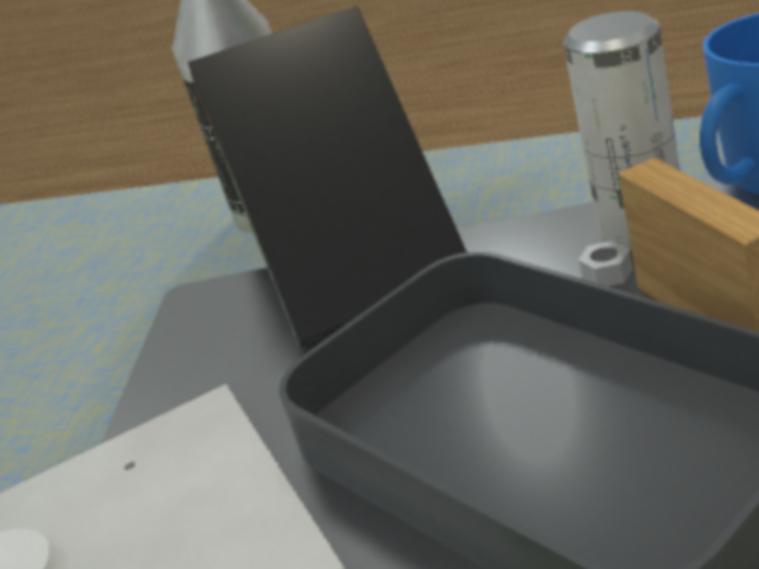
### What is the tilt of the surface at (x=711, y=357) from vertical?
0 degrees

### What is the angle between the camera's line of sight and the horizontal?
30 degrees

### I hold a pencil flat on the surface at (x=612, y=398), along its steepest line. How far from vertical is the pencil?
90 degrees

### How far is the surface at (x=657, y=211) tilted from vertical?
0 degrees

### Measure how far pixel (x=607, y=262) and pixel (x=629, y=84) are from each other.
10 cm

